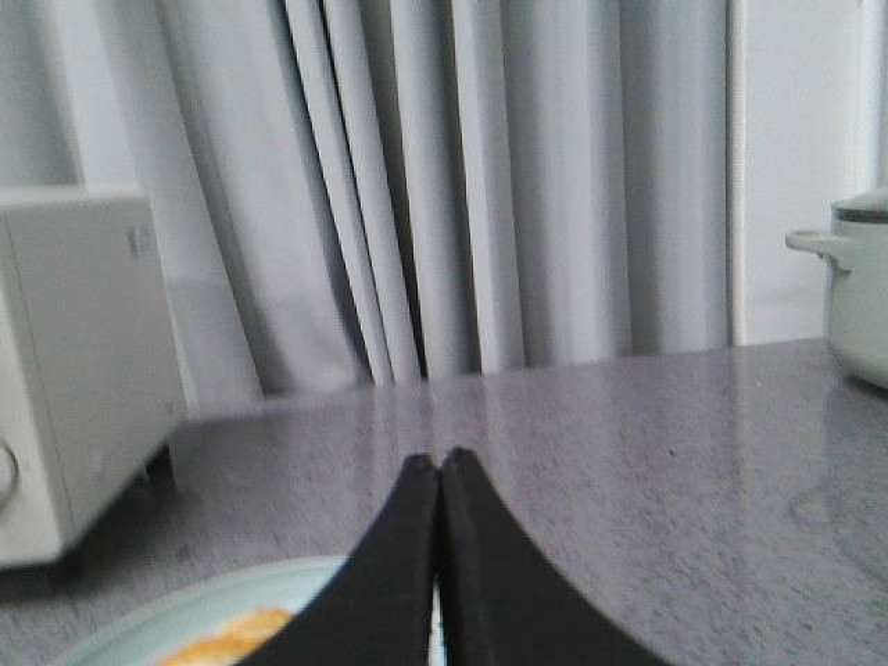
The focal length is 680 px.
Relative to my gripper, is the pale green plate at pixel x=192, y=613 on the left or the right? Left.
Along the gripper's pointing direction, would the bread at pixel x=242, y=634 lie beyond a 4 centimetres advance? Yes.
pointing at the bread at pixel x=242, y=634: required horizontal and vertical move Left by 7.7 centimetres, down by 13.1 centimetres.
In gripper-forward terms, how far away is the pale green plate from the tips? Approximately 13.5 centimetres.
